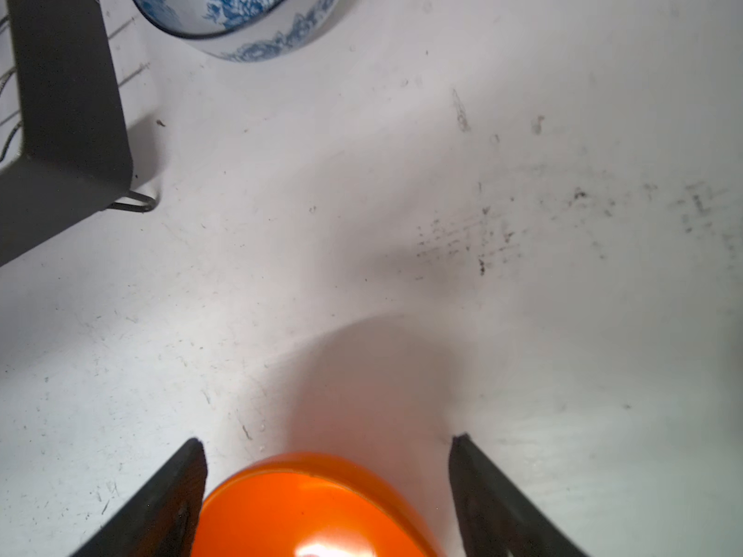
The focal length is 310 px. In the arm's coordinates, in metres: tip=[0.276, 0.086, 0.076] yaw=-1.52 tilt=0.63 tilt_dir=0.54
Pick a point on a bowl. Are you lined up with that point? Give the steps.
Bowl: pixel (308, 510)
Spot straight below the gripper: (367, 392)
Gap right in the picture ≈ -0.028 m
Gap up in the picture ≈ -0.052 m
Picture right, in the arm's axes = (cos(yaw), sin(yaw)) = (cos(-1.52), sin(-1.52)) = (0.051, -0.999)
Picture up, in the arm's axes = (-sin(yaw), cos(yaw)) = (0.999, 0.051)
Move = gap right × picture right + gap up × picture up = -0.028 × (0.051, -0.999) + (-0.052) × (0.999, 0.051) = (-0.053, 0.025) m
Target = tip + move = (0.276, 0.086) + (-0.053, 0.025) = (0.223, 0.111) m
Distance to move = √((-0.053)² + 0.025²) = 0.059 m
Lined up (within 0.02 m)? 0.059 ≥ 0.02, so no
